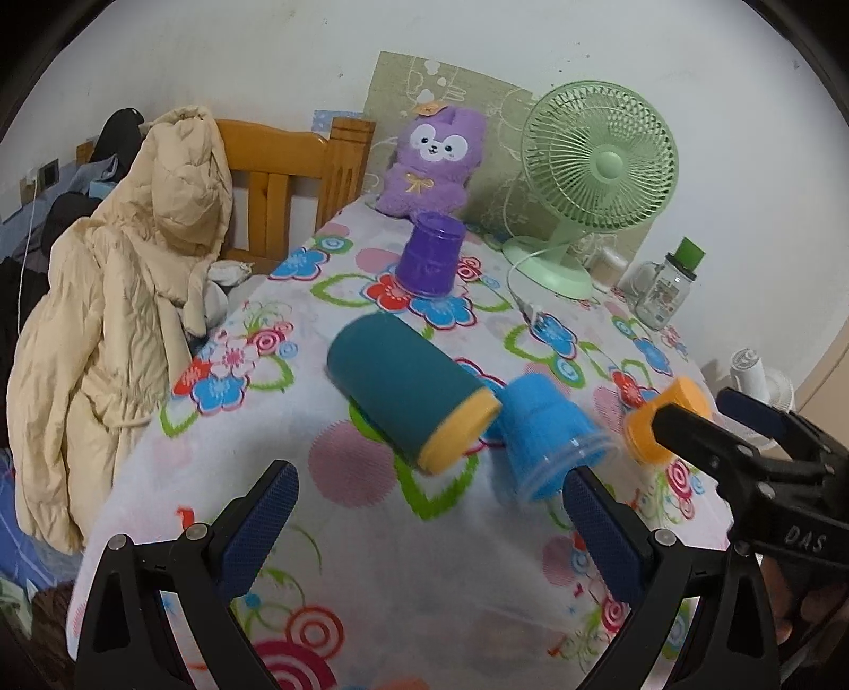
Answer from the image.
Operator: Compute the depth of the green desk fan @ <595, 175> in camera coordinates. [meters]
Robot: 0.301 meters.
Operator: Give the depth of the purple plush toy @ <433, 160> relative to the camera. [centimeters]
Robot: It's 41.6 centimeters away.
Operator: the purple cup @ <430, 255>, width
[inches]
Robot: Best guess: 2.3 inches.
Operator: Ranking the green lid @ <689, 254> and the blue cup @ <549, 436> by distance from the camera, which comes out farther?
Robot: The green lid is further away.
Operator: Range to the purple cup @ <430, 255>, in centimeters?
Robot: Close to 30.8 centimeters.
